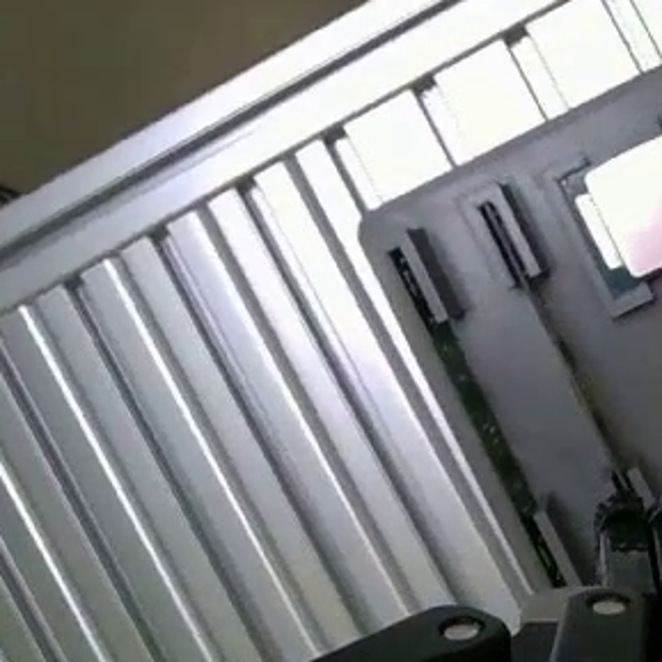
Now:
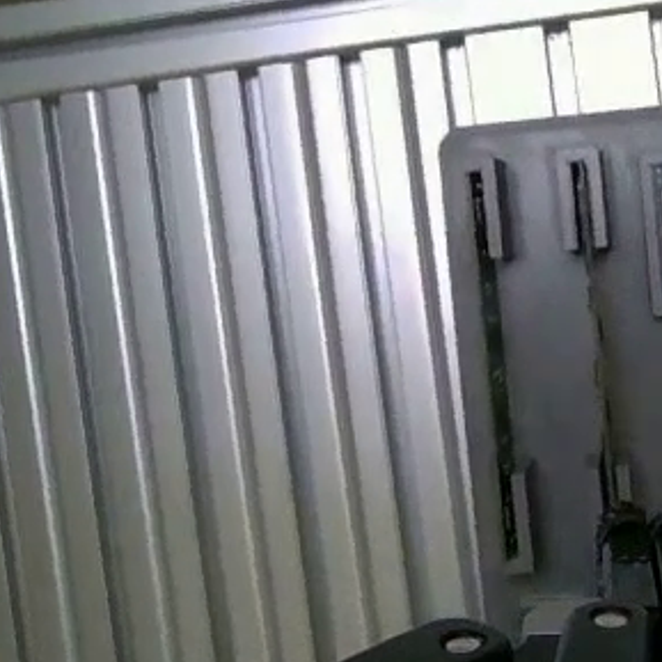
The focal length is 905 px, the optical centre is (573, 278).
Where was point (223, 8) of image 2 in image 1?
[117, 182]
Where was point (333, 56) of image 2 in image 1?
[230, 189]
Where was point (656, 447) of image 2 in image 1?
[661, 439]
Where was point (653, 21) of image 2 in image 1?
[511, 45]
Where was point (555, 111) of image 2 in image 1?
[453, 162]
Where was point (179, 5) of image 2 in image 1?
[74, 197]
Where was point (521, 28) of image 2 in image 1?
[391, 99]
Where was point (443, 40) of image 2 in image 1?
[325, 137]
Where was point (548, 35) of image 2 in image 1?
[420, 95]
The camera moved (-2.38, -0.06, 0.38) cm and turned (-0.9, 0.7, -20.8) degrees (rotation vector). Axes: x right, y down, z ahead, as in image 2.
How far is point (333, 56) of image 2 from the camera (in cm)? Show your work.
Same point in image 1: (230, 189)
Lens distortion: small
With the camera's turn undone = (230, 189) rotated by (0.9, -0.7, 20.8) degrees = (274, 56)
Shift in x = 274 - 333 = -59 px
Pixels from centre = 274 - 573 = -299 px
Depth = (focal length * move right - pixels from centre * move ahead) / shift = (905 * (-2.38) - (-299) * 0.38) / (-59) = (-2153.9 - (-113.62)) / (-59) = -2040.28 / (-59) = 34.6 cm
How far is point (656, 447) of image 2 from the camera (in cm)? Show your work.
Same point in image 1: (661, 439)
Lens distortion: small
With the camera's turn undone = (661, 439) rotated by (0.9, -0.7, 20.8) degrees = (590, 443)
Shift in x = 590 - 656 = -66 px
Pixels from centre = 590 - 573 = 17 px
Depth = (focal length * move right - pixels from centre * move ahead) / shift = (905 * (-2.38) - 17 * 0.38) / (-66) = (-2153.9 - 6.46) / (-66) = -2160.36 / (-66) = 32.7 cm
